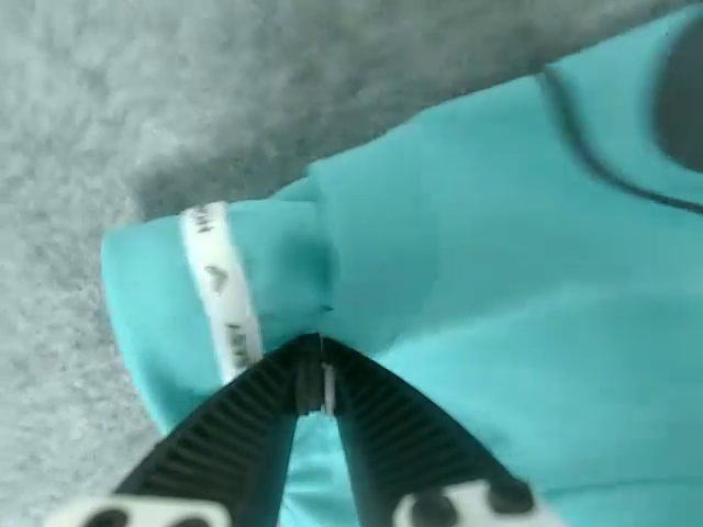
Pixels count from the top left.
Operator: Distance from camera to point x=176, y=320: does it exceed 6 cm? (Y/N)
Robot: Y.
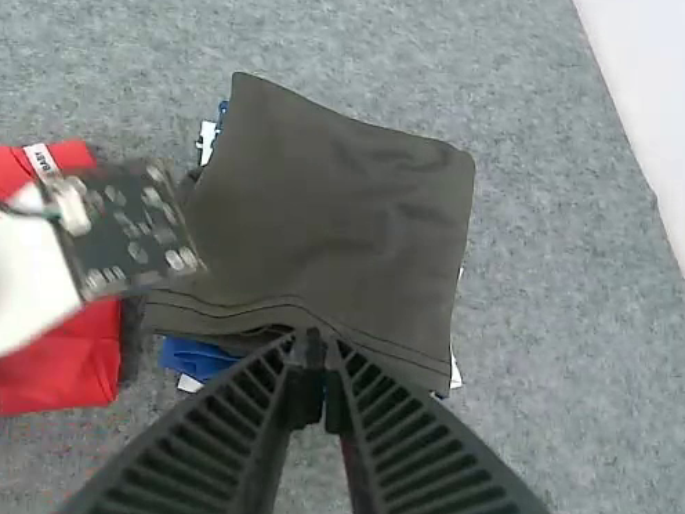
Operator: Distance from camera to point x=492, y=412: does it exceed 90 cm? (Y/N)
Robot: N.
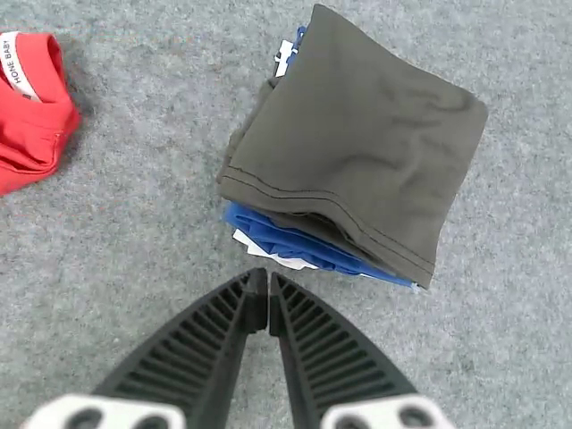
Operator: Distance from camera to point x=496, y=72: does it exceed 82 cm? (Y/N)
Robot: N.
